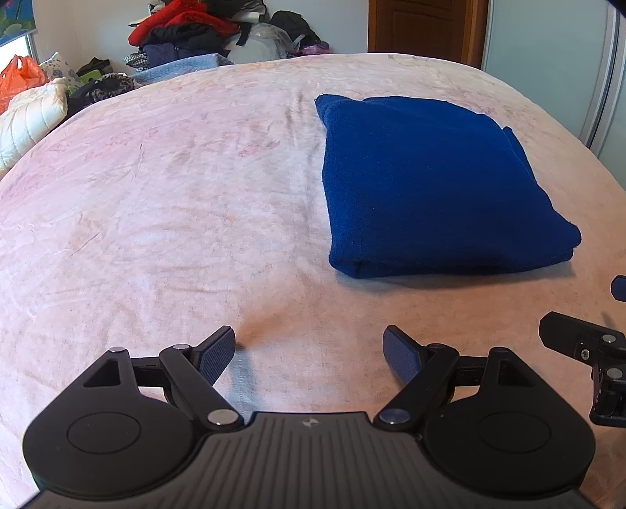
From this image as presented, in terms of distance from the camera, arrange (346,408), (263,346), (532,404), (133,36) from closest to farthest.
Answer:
(532,404) → (346,408) → (263,346) → (133,36)

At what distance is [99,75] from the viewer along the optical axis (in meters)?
1.55

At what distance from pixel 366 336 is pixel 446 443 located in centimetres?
11.8

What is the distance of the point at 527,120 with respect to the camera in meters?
0.37

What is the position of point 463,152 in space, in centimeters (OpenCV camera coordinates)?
(13.3, -9.3, 21.9)

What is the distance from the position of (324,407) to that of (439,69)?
737 mm

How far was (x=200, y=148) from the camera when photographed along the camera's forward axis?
0.32 metres

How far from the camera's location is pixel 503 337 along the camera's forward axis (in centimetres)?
15.3

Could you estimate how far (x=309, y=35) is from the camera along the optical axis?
165.7 centimetres

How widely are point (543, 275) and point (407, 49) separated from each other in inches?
98.31

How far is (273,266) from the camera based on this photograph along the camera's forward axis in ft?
0.65

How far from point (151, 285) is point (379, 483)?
0.656ft

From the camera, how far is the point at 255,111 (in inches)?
14.83

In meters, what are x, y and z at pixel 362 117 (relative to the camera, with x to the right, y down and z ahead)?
(0.048, -0.132, 0.247)

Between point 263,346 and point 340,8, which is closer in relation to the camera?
point 263,346

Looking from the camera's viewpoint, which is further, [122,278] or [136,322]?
[122,278]

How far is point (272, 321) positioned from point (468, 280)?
135 mm

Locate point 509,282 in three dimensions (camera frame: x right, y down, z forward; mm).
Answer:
(145, 17, 178)

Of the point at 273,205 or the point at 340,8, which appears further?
the point at 340,8

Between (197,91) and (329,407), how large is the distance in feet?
1.94

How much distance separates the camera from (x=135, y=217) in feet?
0.79

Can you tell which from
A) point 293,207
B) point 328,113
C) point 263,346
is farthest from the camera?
point 328,113

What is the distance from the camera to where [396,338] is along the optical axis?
127mm
